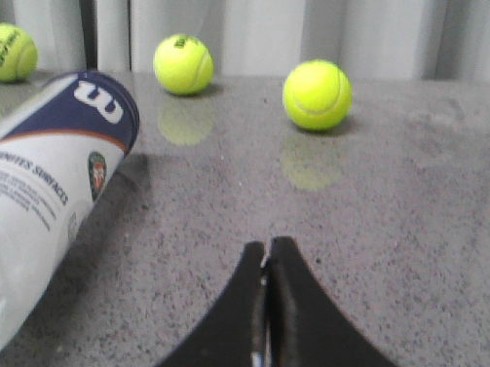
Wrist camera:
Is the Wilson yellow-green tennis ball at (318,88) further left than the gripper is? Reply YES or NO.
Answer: NO
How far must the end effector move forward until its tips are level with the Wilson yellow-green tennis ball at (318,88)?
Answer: Around 33.2 centimeters to go.
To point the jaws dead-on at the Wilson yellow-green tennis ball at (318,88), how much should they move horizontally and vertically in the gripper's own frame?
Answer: You'd move 4.0 centimeters right and 3.5 centimeters down.
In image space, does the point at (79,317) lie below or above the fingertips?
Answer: In the picture, the point at (79,317) is below the fingertips.
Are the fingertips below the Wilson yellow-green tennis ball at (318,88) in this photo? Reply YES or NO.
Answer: YES.
